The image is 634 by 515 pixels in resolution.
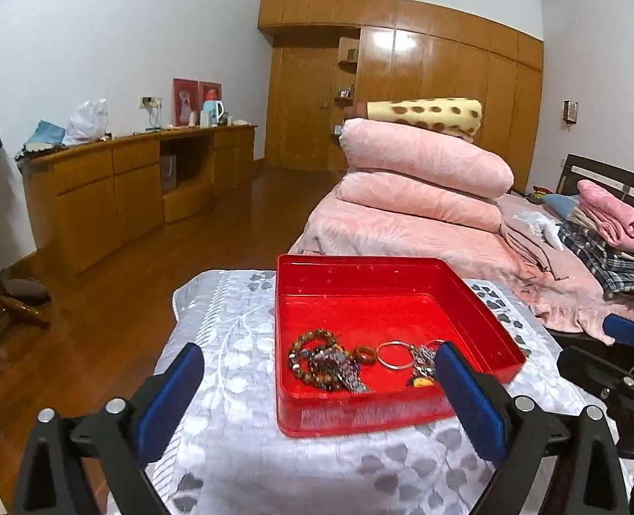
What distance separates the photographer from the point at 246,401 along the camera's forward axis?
0.24 m

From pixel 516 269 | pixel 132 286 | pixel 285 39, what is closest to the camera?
pixel 516 269

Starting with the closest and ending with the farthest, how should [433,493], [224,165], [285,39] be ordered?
1. [433,493]
2. [224,165]
3. [285,39]

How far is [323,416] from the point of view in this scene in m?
0.20

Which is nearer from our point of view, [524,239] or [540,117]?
[524,239]

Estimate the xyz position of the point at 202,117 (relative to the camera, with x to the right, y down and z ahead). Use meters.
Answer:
(-0.897, -1.099, 1.950)

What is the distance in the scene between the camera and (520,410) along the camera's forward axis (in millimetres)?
60

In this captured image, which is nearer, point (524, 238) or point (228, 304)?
point (228, 304)

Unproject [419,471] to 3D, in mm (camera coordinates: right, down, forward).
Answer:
(87, 183, 186)

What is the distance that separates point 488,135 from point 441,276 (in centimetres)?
325.3

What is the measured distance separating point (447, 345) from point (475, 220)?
993 mm

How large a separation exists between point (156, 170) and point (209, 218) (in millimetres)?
557

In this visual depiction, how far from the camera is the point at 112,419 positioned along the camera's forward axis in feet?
0.18

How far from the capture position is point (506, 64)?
2.24 metres

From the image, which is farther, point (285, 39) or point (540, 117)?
point (285, 39)

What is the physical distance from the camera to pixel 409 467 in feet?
0.62

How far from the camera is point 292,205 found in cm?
239.6

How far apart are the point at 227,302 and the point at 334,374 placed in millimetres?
185

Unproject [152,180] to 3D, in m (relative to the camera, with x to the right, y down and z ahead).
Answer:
(-0.989, -0.465, 1.492)

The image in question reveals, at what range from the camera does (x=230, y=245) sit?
5.341ft

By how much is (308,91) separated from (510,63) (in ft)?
8.67

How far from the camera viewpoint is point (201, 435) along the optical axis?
20.2cm

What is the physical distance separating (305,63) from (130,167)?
9.860ft
